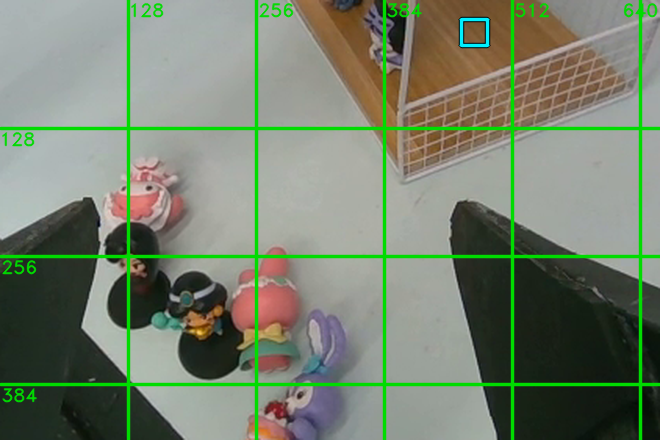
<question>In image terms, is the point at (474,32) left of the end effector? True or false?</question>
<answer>false</answer>
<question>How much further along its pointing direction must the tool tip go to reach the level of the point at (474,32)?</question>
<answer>12.8 in</answer>
